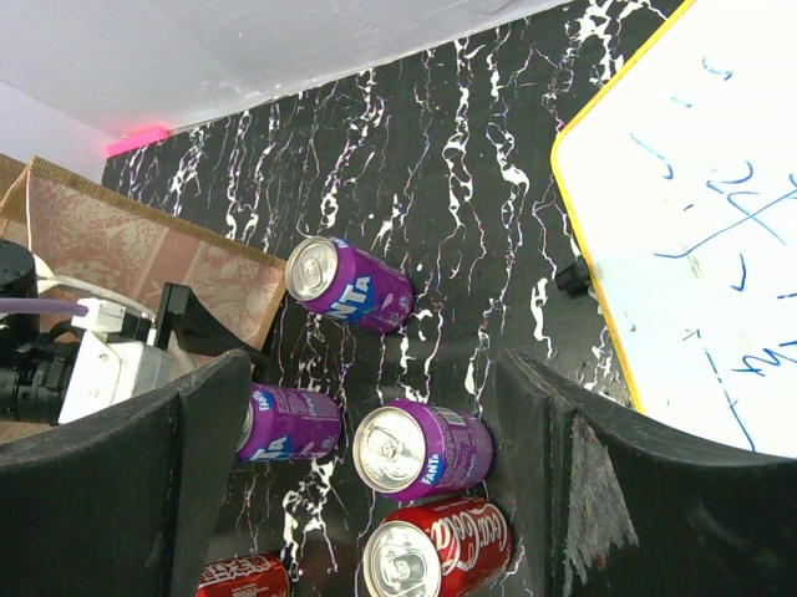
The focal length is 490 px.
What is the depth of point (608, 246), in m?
0.348
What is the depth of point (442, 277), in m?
0.461
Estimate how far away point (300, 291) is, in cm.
39.5
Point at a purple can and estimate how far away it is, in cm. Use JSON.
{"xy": [344, 285], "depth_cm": 38.4}
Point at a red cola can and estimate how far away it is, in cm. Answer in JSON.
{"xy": [443, 547], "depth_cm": 28.8}
